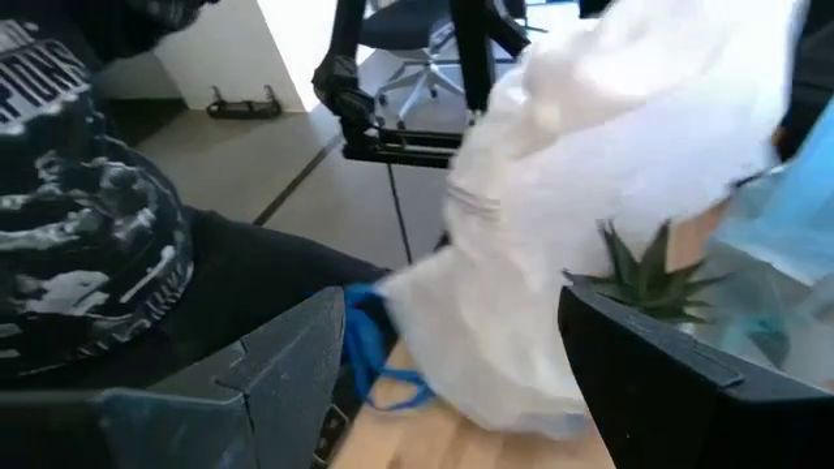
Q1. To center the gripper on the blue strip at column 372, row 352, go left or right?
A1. left

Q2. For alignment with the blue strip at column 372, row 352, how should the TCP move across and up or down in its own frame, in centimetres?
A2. left by 6.0 centimetres, down by 22.4 centimetres

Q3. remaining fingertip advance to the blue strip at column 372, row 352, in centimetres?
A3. 28.6 centimetres

